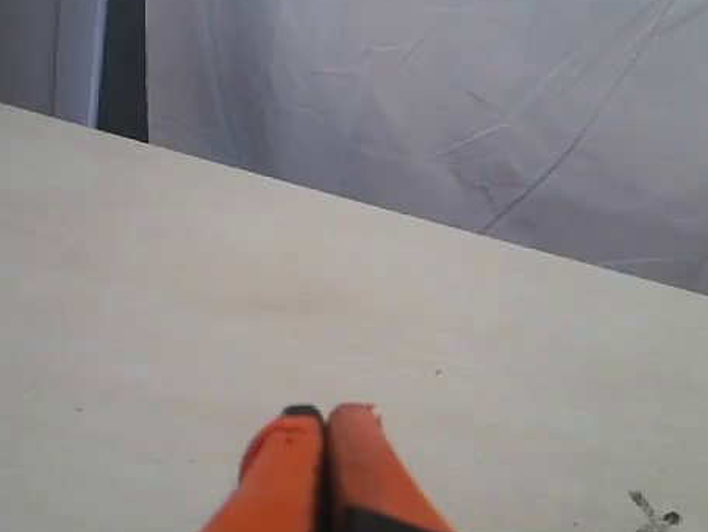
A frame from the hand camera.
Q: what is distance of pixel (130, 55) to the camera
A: About 92.4 centimetres.
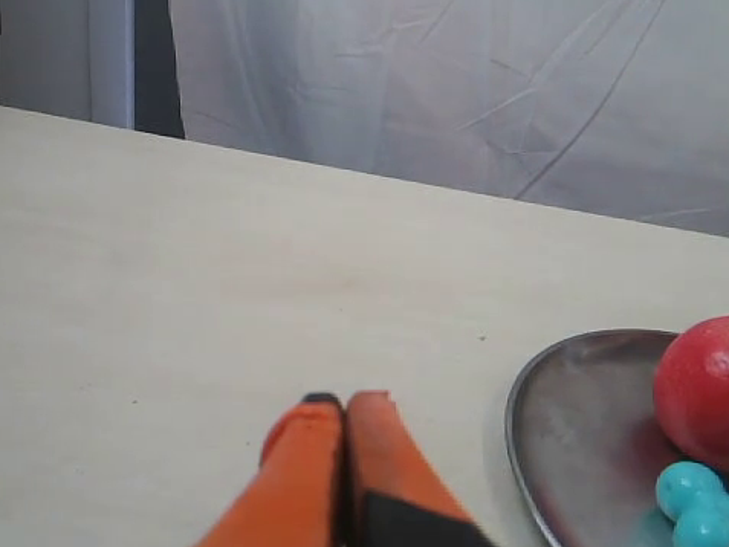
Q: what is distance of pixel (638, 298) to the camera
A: About 58.5 centimetres.
